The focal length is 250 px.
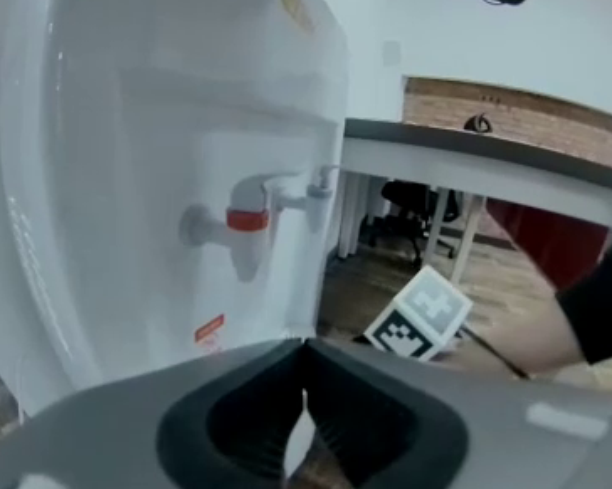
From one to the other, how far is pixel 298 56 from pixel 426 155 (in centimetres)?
19.5

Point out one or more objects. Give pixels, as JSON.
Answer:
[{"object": "dispenser", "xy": [175, 121]}]

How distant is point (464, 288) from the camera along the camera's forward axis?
126.2 cm

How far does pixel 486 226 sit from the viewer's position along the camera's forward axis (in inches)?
74.61

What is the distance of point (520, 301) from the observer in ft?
3.743

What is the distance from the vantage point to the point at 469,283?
1310 mm

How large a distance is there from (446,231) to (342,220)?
1.094 meters

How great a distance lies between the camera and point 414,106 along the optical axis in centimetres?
186.2

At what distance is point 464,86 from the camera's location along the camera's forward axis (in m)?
1.624

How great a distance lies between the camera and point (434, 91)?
174.3 cm

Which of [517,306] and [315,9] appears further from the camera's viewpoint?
[517,306]

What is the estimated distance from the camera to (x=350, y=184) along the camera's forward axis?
1.321 meters

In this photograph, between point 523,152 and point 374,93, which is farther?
point 374,93

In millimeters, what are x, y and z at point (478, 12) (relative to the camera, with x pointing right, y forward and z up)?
(1340, 1238, 1700)

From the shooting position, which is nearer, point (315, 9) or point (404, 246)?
point (315, 9)

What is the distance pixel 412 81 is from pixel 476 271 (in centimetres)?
157.2

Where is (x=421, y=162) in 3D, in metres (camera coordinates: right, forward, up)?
(0.141, 0.283, 0.098)

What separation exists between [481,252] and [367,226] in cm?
89.1
